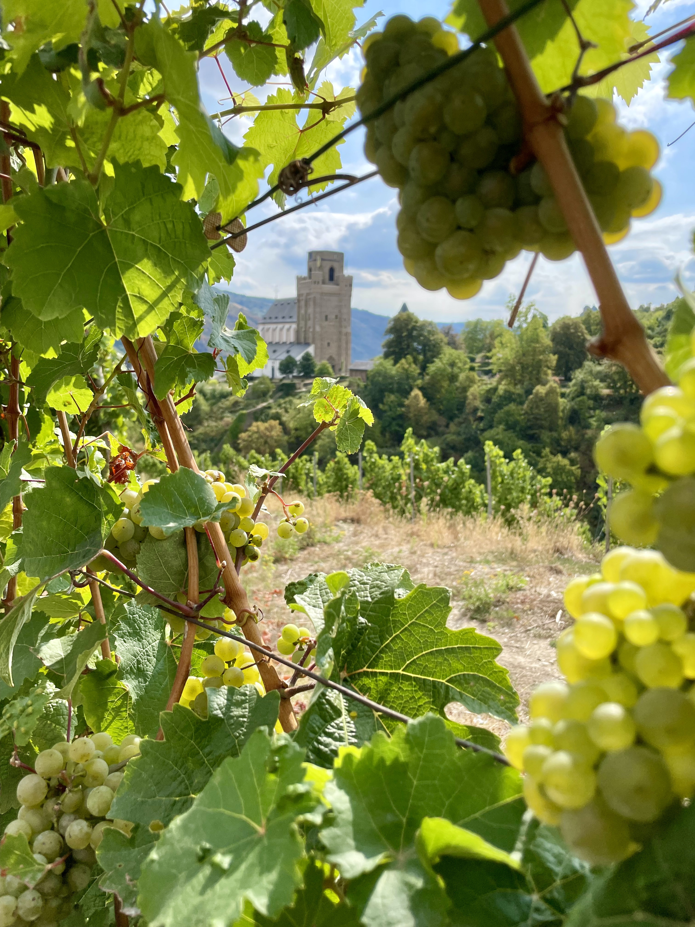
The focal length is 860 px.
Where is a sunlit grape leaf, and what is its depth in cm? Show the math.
Pixel: (198, 126)
Opposite edges: (148, 22), (241, 211)
Size in the image = √((241 − 148)² + (211 − 22)²) = 211 px
True size ≈ 11.6 cm
Distance from the camera = focal length × true size ÷ size in the image = 860 × 11.6 ÷ 211 = 47.3 cm
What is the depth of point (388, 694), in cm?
53.3
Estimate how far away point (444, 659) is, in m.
0.530
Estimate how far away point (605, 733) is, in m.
0.297
